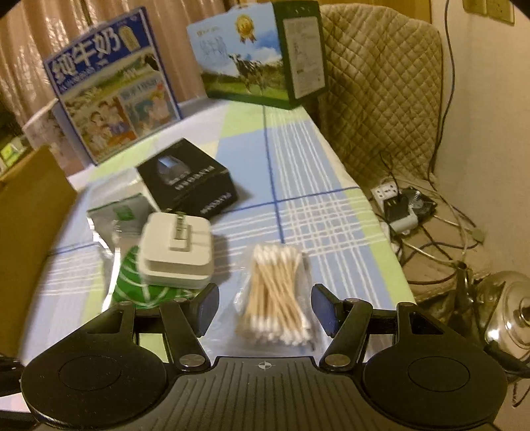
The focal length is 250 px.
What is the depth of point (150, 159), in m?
0.29
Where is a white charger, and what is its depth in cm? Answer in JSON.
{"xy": [177, 249], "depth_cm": 18.7}
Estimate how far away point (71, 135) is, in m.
0.39
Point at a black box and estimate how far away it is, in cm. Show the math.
Position in the image: (189, 182)
Edges: (155, 203), (220, 163)
Span in the image = sqrt((220 - 155)^2 + (203 - 163)^2) = 76 px
Actual span ≈ 7.8 cm
Depth = focal length * actual span / span in the image = 250 * 7.8 / 76 = 25.7 cm
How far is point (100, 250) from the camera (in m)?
0.27
